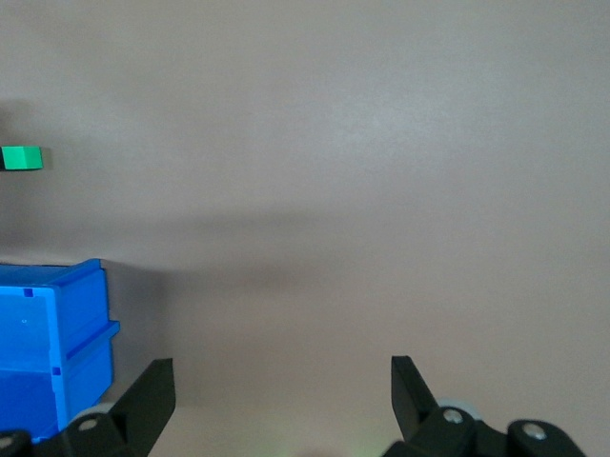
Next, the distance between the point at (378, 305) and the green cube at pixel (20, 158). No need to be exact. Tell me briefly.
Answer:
The point at (378, 305) and the green cube at pixel (20, 158) are 62 cm apart.
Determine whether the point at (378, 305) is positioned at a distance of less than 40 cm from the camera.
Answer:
no
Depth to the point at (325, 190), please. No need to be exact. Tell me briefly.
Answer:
From where the picture was taken, the point at (325, 190) is about 59 cm away.
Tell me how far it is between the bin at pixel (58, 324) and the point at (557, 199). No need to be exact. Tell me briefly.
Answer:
The estimated distance from the point at (557, 199) to the bin at pixel (58, 324) is 76 cm.
